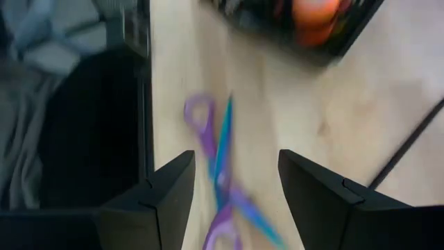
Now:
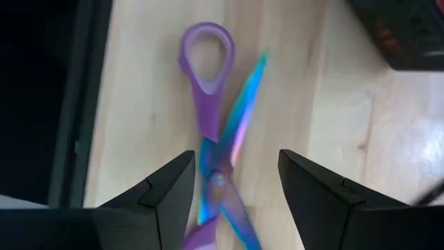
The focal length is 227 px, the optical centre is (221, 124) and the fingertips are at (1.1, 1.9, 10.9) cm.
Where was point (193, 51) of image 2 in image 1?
[193, 112]
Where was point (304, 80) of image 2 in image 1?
[263, 103]
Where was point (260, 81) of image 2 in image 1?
[232, 110]
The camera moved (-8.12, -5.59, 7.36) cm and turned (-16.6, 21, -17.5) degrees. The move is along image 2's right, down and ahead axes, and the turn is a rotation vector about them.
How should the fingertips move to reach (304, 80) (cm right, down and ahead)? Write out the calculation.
In image 1: (263, 103)
Lens distortion: small
With the camera's turn undone = (263, 103) rotated by (16.6, -21, 17.5) degrees = (195, 35)
Parallax in x = 195 - 304 = -109 px
Pixels from centre = 195 - 221 = -26 px
Depth = (focal length * move right - pixels from centre * move ahead) / parallax = (227 * (-8.12) - (-26) * 7.36) / (-109) = (-1843.24 - (-191.36)) / (-109) = -1651.88 / (-109) = 15.2 cm
Right of the camera = (x - centre x) * depth / focal length = (304 - 221) * 15.2 / 227 = 5.6 cm
Down from the camera = (y - centre y) * depth / focal length = (80 - 124) * 15.2 / 227 = -2.9 cm
Offset = (right, down, depth) - fingertips = (5.6, -2.9, 15.2) - (1.1, 1.9, 10.9) = (4.5, -4.8, 4.3) cm
Would the fingertips close on that exact spot? no
